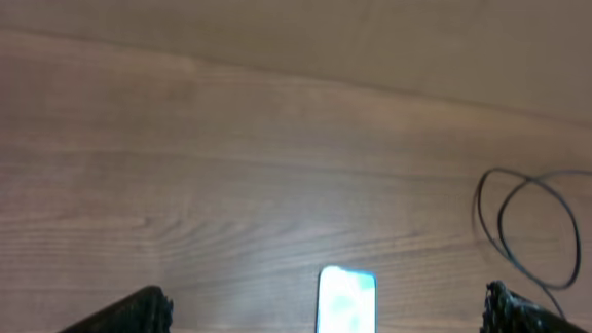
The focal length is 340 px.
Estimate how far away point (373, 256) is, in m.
0.460
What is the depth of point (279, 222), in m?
0.443
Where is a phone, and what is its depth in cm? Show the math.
Position in the image: (345, 332)
Endpoints: (317, 318), (375, 318)
Size in pixels = 375 − 317 = 58 px
Physical size ≈ 7.5 cm
Depth = focal length × physical size ÷ size in pixels = 340 × 7.5 ÷ 58 = 44.0 cm
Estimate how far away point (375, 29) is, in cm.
47.7
